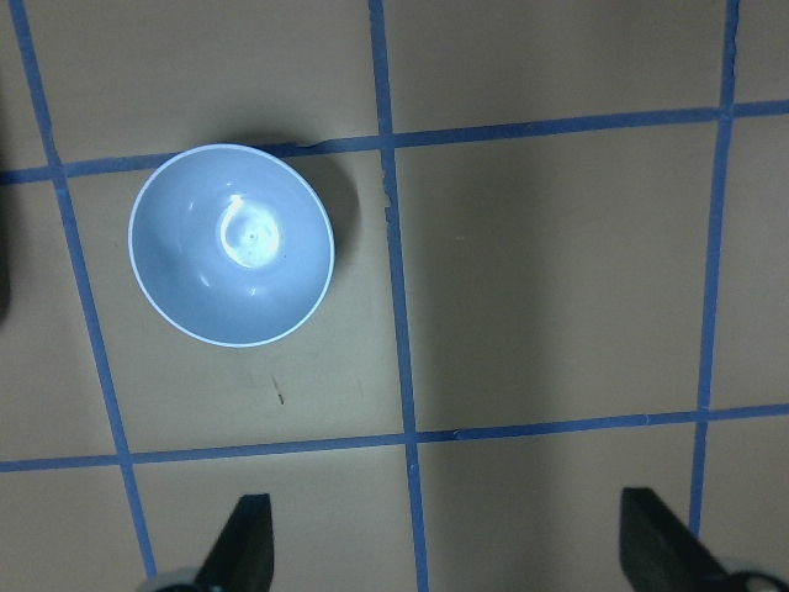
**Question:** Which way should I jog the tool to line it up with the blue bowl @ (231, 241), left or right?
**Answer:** left

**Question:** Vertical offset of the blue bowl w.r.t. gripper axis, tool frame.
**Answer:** up: 69mm

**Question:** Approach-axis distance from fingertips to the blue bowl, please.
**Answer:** 275mm

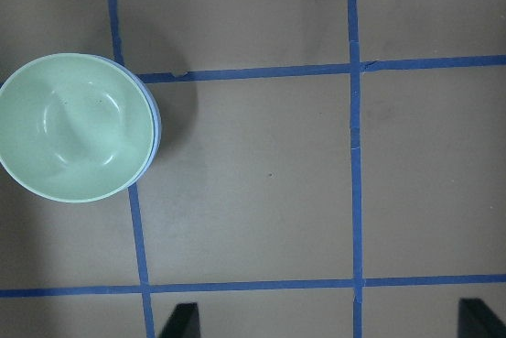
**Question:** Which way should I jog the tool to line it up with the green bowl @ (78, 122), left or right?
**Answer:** left

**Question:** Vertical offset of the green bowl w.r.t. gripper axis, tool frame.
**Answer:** up: 62mm

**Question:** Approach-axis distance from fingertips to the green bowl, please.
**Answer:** 284mm

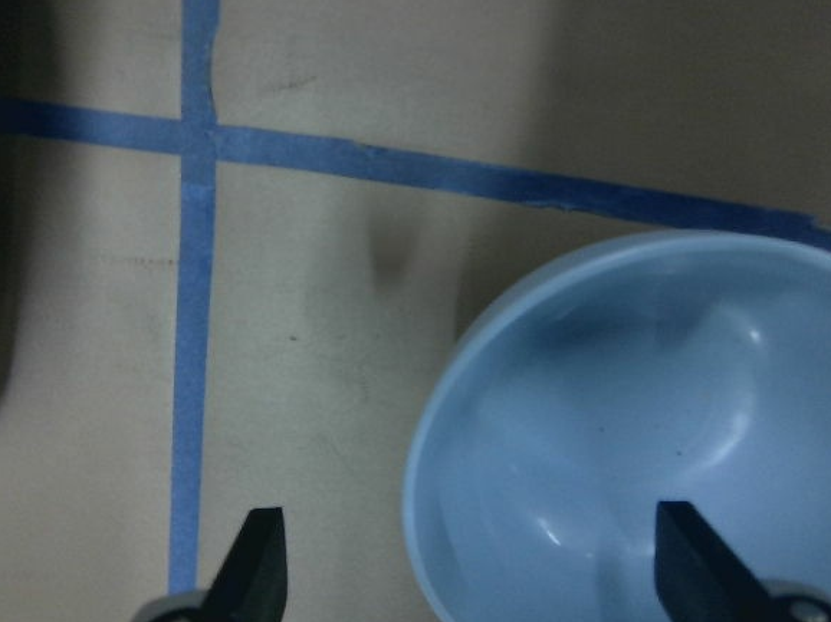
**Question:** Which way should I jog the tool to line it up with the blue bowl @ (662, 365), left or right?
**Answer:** right

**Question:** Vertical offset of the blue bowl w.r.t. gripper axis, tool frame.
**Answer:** up: 29mm

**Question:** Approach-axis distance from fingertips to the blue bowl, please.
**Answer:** 43mm

